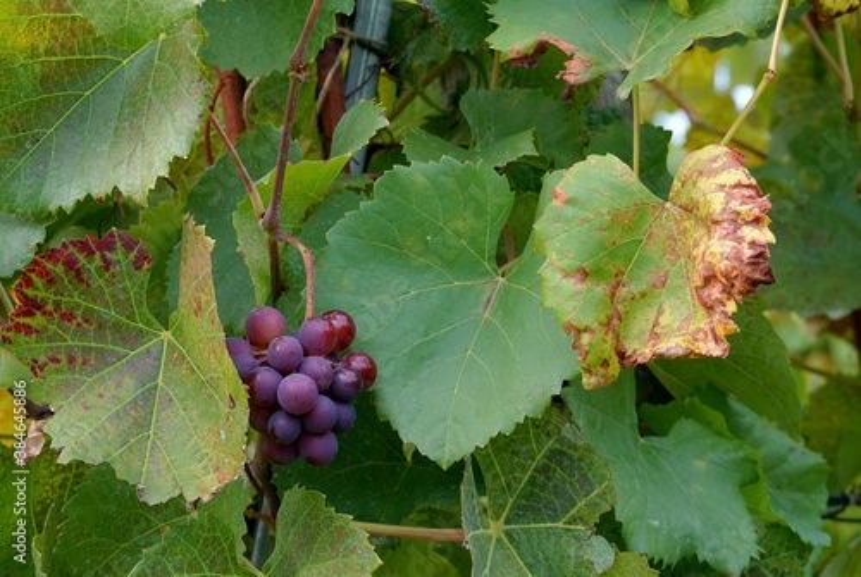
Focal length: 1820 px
[INFO] gripper opening for the red-tinged leaf at pixel x=653, y=259: 9.2 centimetres
[INFO] gripper opening for the vine stem at pixel x=412, y=531: 0.4 centimetres
[INFO] gripper opening for the bunch of grapes at pixel x=300, y=383: 6.3 centimetres
[INFO] the bunch of grapes at pixel x=300, y=383 → the green leaf at pixel x=445, y=307 length: 9.2 centimetres
